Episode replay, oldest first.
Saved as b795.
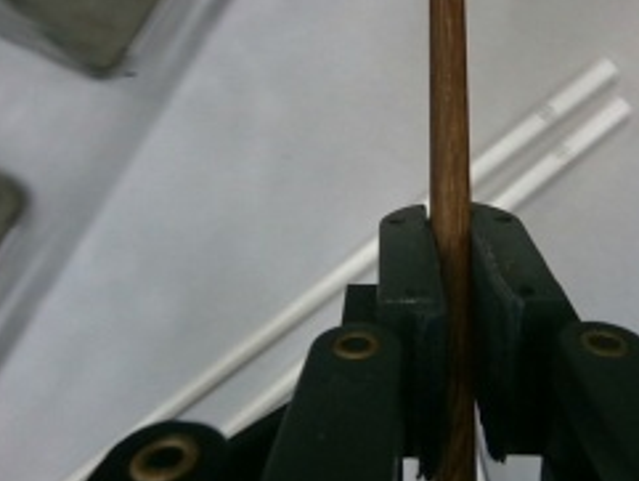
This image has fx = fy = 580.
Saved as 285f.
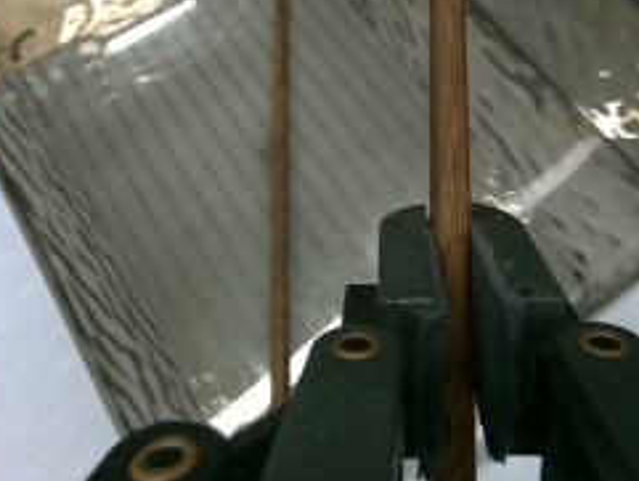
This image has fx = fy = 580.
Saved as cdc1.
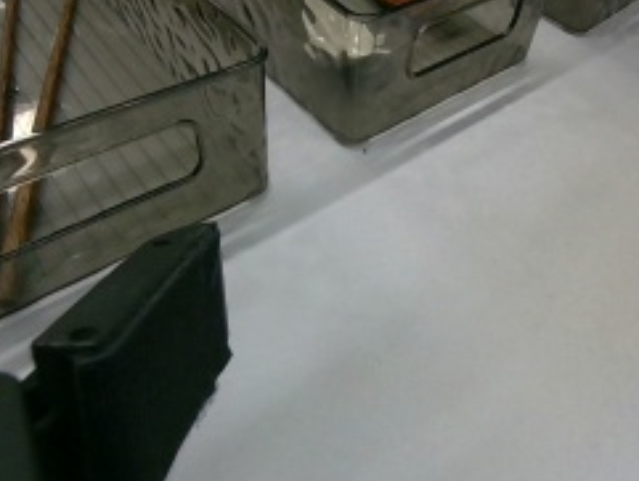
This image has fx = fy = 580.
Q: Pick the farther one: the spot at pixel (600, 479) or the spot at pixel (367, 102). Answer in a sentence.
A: Between the spot at pixel (600, 479) and the spot at pixel (367, 102), the more distant from the lens is the spot at pixel (367, 102).
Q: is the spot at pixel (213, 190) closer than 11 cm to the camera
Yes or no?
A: No.
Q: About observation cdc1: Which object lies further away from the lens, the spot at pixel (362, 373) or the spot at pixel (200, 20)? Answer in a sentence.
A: Given the spot at pixel (362, 373) and the spot at pixel (200, 20), the farther one from the lens is the spot at pixel (200, 20).
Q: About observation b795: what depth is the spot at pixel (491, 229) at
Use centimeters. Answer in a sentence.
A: Measured from the camera, the spot at pixel (491, 229) is 9.4 cm away.
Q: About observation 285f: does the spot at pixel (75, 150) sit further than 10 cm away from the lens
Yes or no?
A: Yes.
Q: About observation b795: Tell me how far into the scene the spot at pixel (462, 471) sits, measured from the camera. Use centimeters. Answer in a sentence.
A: The spot at pixel (462, 471) has a depth from the camera of 8.5 cm.
